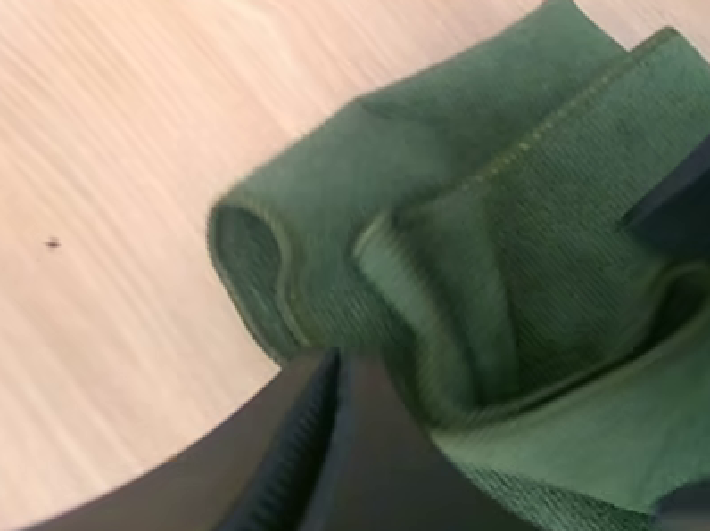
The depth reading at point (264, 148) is 26.9cm.
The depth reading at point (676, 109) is 24.5cm.
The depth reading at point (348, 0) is 28.1cm.
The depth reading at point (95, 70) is 27.9cm.
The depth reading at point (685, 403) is 20.3cm.
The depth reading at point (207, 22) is 28.2cm.
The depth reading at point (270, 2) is 28.2cm.
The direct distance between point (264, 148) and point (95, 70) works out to 7.7cm.
